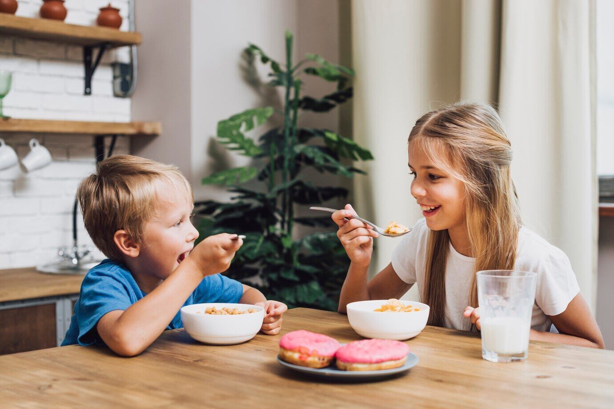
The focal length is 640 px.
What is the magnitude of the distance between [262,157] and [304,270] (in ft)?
2.08

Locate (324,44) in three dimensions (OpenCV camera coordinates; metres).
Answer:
(0.09, -0.78, 3.13)

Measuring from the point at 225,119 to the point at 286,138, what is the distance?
0.91 feet

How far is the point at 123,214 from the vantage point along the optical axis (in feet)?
4.32

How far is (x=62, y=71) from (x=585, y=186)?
2198mm

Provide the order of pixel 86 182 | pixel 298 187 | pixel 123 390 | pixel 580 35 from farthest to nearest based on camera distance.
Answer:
pixel 298 187, pixel 580 35, pixel 86 182, pixel 123 390

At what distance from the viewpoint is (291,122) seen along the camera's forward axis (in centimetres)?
296

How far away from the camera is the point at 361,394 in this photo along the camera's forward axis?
0.87 meters

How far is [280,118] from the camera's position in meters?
3.09

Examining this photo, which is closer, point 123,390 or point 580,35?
point 123,390

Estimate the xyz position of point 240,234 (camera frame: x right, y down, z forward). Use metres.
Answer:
(-0.27, 0.12, 2.66)

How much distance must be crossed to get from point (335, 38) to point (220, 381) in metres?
2.41

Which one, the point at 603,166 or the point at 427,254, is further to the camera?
the point at 603,166

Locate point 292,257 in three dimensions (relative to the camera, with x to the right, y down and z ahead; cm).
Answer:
(-6, 22, 272)

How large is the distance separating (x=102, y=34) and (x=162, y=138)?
1.67 feet

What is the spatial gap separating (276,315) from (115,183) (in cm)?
43

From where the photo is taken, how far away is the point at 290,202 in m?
2.79

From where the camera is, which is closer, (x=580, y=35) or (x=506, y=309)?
(x=506, y=309)

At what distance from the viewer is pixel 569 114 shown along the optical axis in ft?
6.65

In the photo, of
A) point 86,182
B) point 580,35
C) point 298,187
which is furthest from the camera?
point 298,187

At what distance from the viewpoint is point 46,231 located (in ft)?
9.27

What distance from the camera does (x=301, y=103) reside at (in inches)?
113

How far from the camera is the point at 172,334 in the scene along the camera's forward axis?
1.27 m
